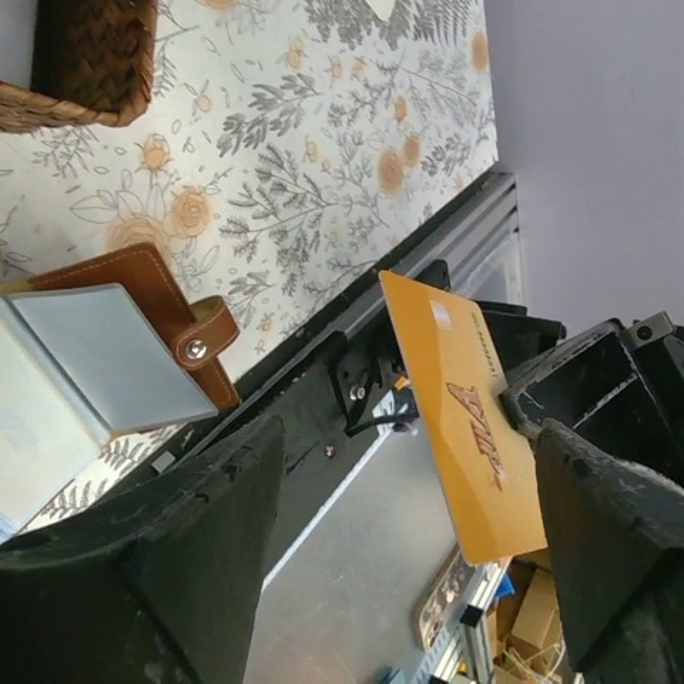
Given the gripper's current pointing direction, how far ahead of the fingertips is the wallet at pixel column 195, row 327?
1: 18.9 centimetres
2: 54.9 centimetres
3: 32.2 centimetres
4: 11.1 centimetres

4

fingertips to the woven basket at pixel column 94, row 36 under 10 centimetres?
1: Yes
2: No

2

Left or right: which way must the jaws travel to line up with the yellow card at pixel column 480, row 449?
1: left
2: right

2

how much do we shift the wrist sideways to center the fingers on the wallet at pixel column 195, row 327
1: right: 10.1 centimetres
2: left: 10.1 centimetres

2

How far in the gripper's pointing direction does the yellow card at pixel column 480, row 449 lie beyond the fingertips?

0.9 centimetres

